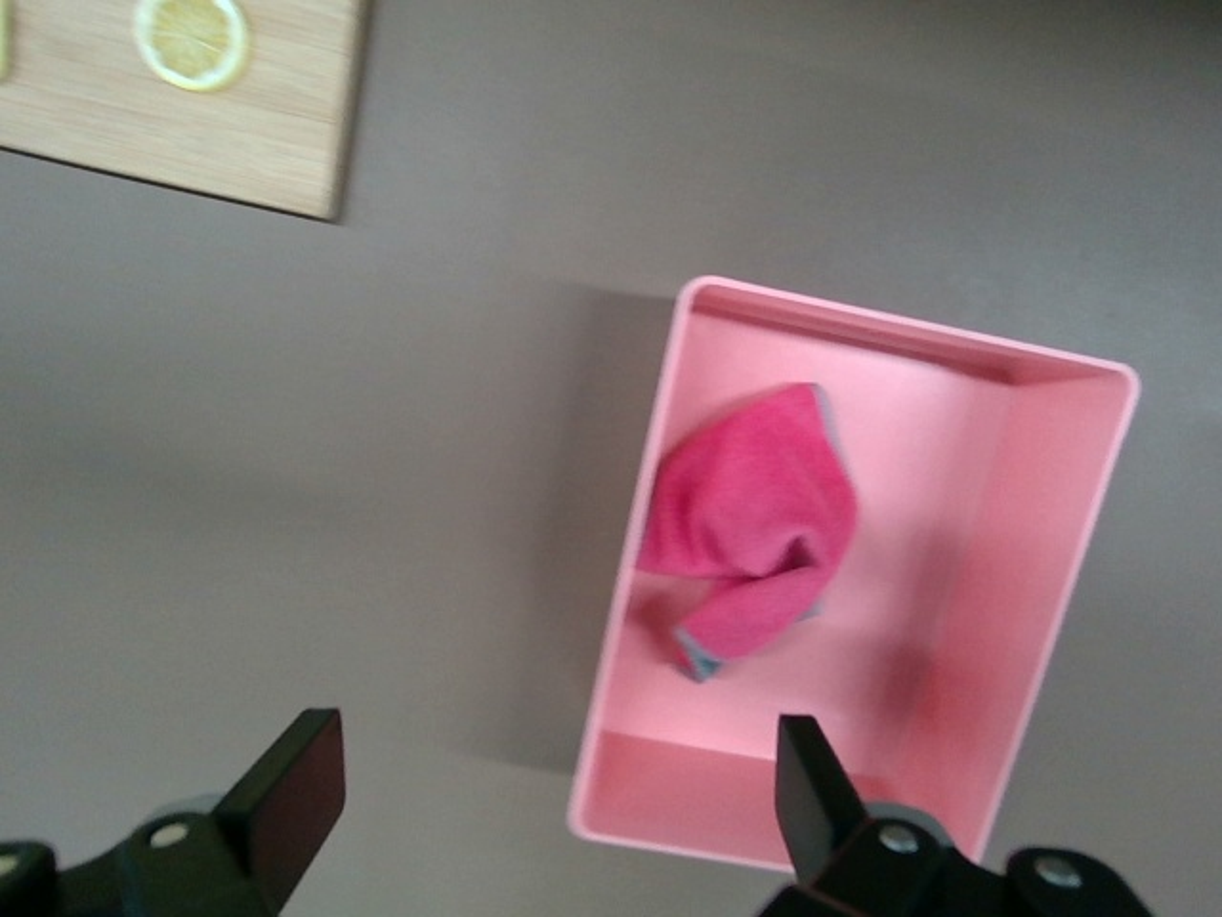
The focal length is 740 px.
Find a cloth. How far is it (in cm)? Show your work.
Position in the image: (755, 537)
Edges: (643, 570), (855, 487)
Size in pixels = √((855 − 643)² + (570 − 487)²) = 228 px
Physical size ≈ 14.5 cm
Depth = focal length × physical size / size in pixels = 740 × 14.5 / 228 = 47.1 cm
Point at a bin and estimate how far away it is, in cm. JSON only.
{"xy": [1070, 554], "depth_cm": 40.4}
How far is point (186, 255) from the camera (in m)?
0.454
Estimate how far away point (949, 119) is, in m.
0.448
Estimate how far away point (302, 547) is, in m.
0.492
